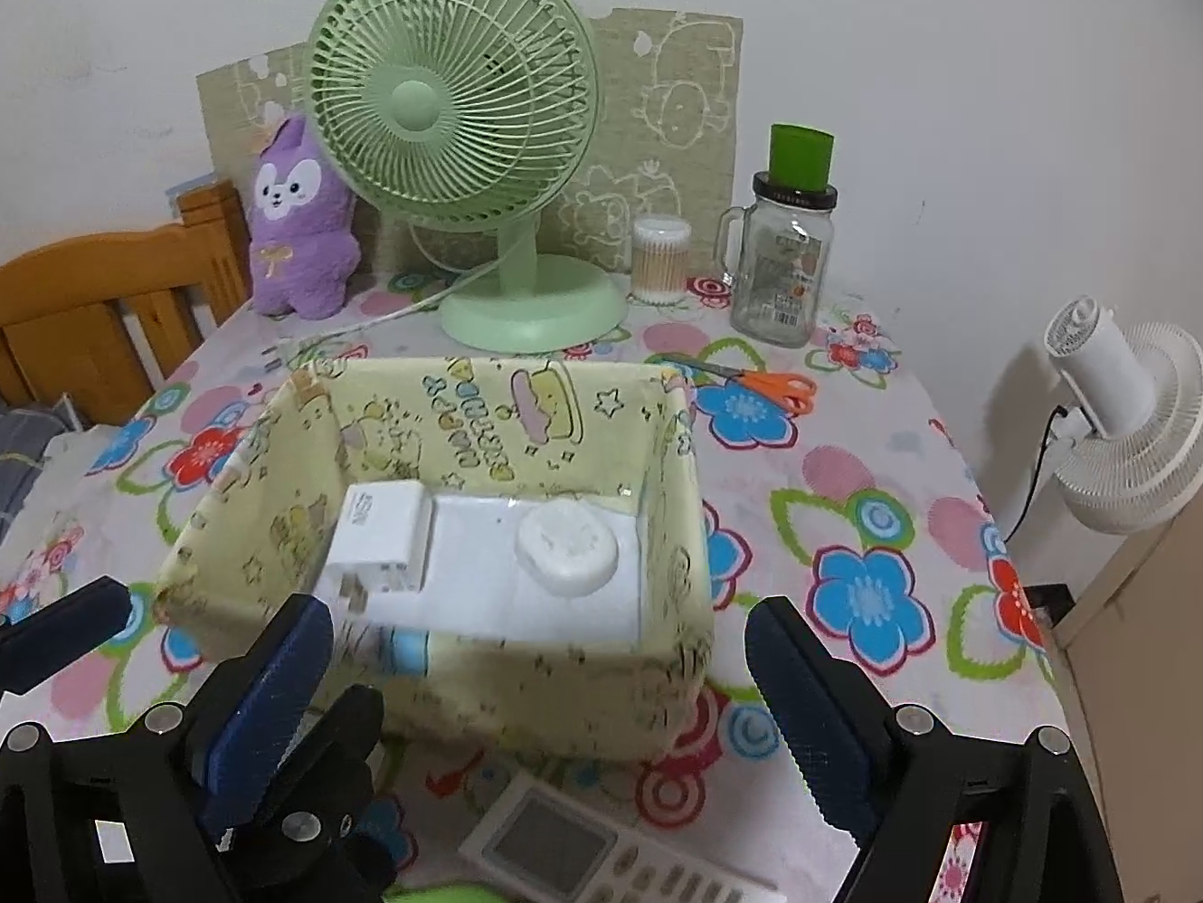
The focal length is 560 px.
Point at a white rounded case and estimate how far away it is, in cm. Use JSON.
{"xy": [567, 550], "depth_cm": 26.8}
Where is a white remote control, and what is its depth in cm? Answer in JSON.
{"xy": [620, 858], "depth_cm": 16.3}
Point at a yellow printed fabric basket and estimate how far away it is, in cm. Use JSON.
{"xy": [543, 690], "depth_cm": 16.0}
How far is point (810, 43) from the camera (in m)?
0.382
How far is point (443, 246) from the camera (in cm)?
58.7
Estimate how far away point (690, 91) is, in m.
0.442
